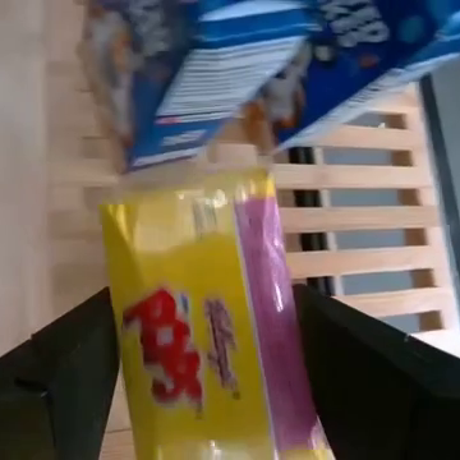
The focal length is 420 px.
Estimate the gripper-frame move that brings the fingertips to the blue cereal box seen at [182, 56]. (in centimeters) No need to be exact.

1 centimeter to the left, 6 centimeters up, 4 centimeters forward

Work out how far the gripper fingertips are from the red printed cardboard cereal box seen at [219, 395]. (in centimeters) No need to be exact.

about 3 centimeters

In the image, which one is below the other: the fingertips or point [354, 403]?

point [354, 403]

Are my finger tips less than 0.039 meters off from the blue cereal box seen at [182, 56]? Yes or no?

no

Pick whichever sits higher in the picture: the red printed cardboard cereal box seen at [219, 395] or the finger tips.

the finger tips

